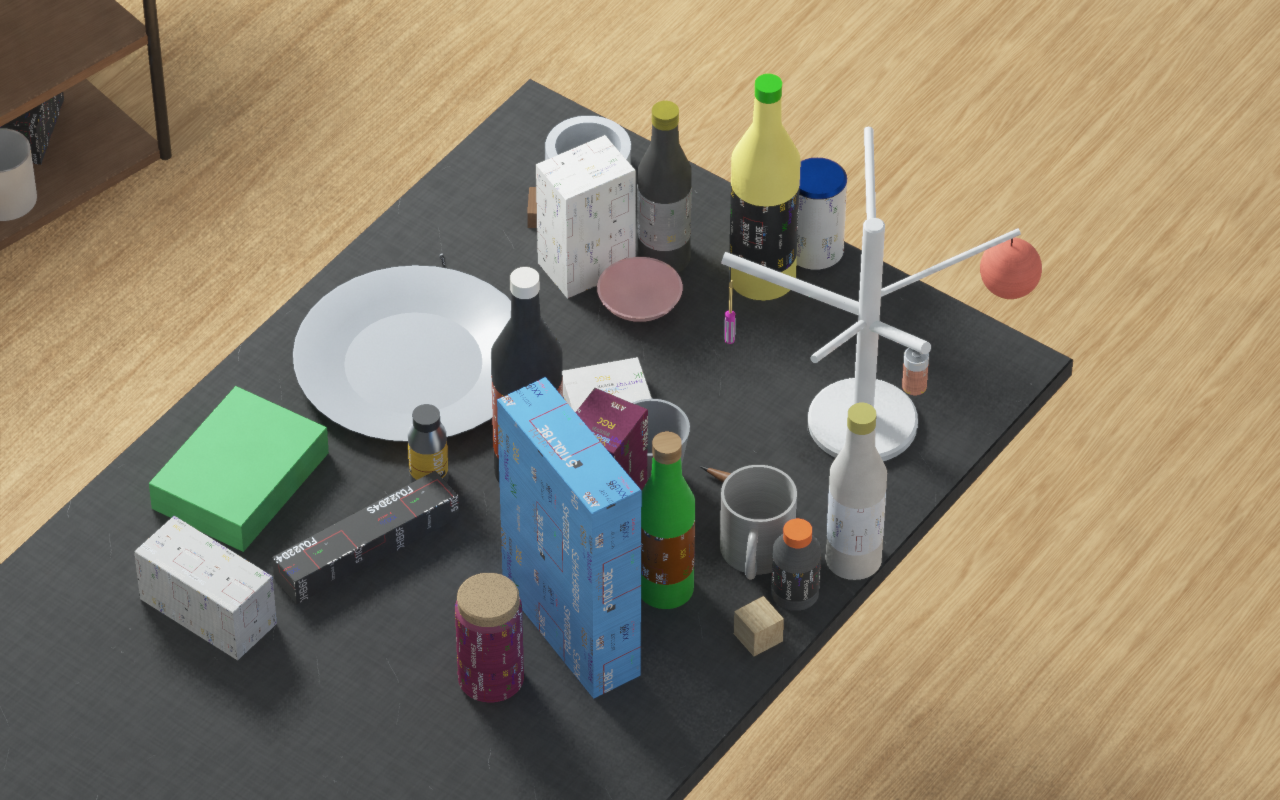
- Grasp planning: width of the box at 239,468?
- Around 0.17 m, I'd say.
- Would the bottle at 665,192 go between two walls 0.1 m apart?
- yes
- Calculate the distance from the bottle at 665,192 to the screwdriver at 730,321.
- About 0.20 m.
